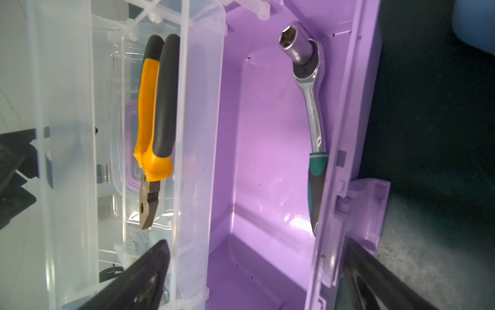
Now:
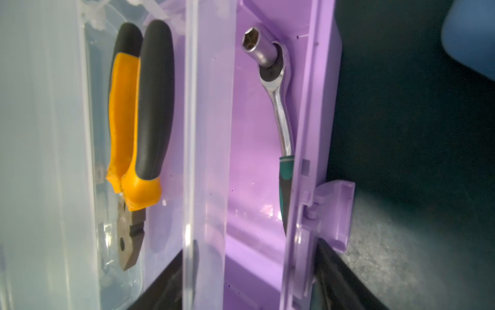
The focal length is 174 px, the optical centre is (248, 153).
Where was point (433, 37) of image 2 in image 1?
[449, 21]
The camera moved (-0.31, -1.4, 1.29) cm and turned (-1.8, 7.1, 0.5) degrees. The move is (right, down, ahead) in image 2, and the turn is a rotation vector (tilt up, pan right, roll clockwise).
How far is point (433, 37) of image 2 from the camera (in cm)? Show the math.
Match in image 1: (449, 21)
Lens distortion: small, but non-square pixels can throw off triangulation
Depth ≈ 10.1 cm
